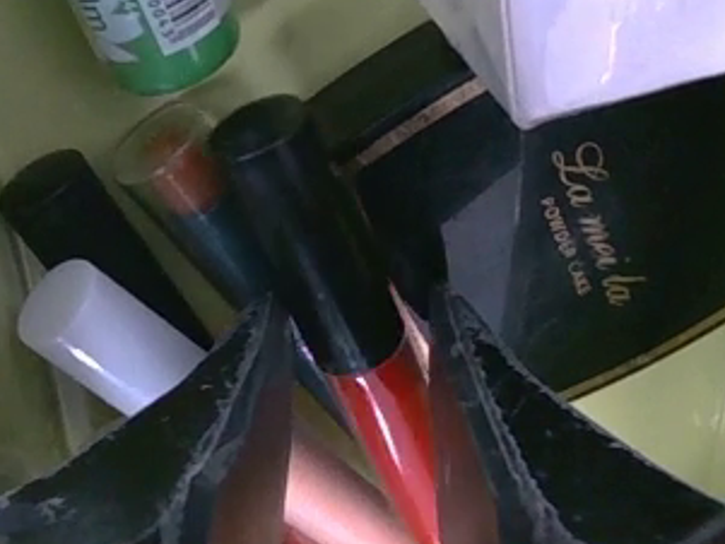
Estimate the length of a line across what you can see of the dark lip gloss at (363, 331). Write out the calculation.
True span ≈ 1.3 cm
Edges: (313, 357), (397, 315)
Span in the image = sqrt((397 - 313)^2 + (357 - 315)^2) = 94 px
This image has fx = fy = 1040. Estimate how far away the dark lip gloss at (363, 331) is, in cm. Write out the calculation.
Depth = focal length * true span / span in the image = 1040 * 1.3 / 94 = 14.4 cm
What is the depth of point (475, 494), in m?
0.09
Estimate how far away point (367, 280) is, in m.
0.14
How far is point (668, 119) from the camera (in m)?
0.15
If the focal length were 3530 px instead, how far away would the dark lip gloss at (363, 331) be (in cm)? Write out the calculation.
Depth = focal length * true span / span in the image = 3530 * 1.3 / 94 = 48.8 cm
